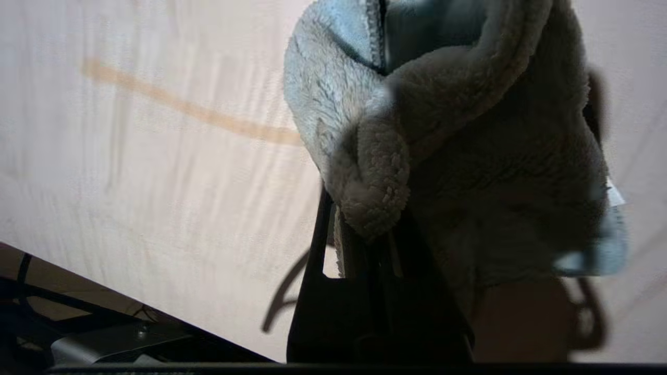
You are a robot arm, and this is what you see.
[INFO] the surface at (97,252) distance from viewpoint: 10.5 in
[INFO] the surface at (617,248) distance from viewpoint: 6.4 in
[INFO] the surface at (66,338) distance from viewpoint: 14.3 in
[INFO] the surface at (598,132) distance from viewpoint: 6.0 in
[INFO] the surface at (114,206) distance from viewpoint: 9.6 in
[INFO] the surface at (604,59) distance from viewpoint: 5.6 in
